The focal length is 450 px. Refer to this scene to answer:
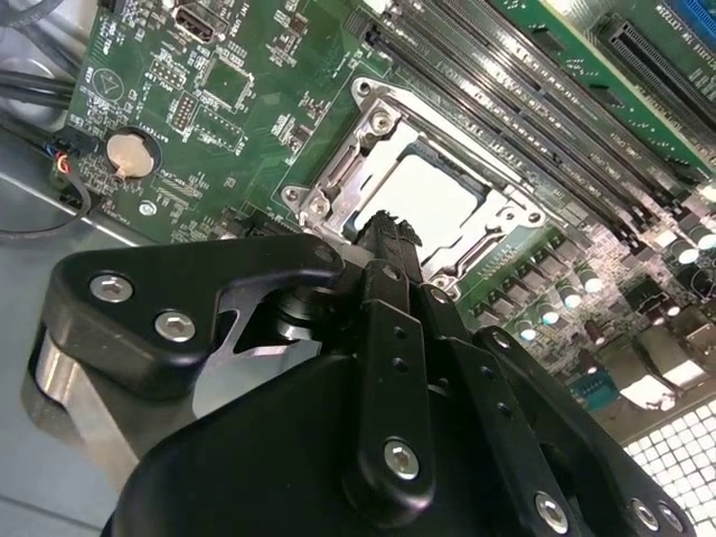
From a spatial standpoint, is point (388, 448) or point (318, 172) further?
point (318, 172)

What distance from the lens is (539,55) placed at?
0.158 meters

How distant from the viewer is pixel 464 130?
0.580ft

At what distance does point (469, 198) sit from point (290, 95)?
84 millimetres

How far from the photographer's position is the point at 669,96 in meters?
0.158

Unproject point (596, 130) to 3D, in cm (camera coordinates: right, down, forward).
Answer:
(9.4, -5.3, 17.2)

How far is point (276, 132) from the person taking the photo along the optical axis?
0.603ft

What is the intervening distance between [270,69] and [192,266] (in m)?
0.114

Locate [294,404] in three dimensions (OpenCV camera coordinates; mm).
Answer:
(-10, 22, 72)

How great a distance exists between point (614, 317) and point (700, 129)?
0.332 feet

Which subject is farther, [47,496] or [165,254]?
[47,496]

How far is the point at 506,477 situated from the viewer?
0.067m

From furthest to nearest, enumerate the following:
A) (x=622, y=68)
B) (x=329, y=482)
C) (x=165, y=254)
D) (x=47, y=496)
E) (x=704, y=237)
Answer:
(x=704, y=237) → (x=622, y=68) → (x=47, y=496) → (x=165, y=254) → (x=329, y=482)

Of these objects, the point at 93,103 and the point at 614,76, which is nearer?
the point at 614,76

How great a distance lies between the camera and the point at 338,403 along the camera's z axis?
7.6 centimetres

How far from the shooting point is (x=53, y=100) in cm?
19.0

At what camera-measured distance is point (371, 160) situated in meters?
0.181

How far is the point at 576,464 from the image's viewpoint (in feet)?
0.295

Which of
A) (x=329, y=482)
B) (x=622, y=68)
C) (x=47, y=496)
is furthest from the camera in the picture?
(x=622, y=68)

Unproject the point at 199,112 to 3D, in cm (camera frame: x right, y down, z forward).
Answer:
(-6.4, -6.3, 18.1)

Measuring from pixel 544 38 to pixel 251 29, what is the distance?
10.3 cm

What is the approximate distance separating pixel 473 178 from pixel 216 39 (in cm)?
11.4
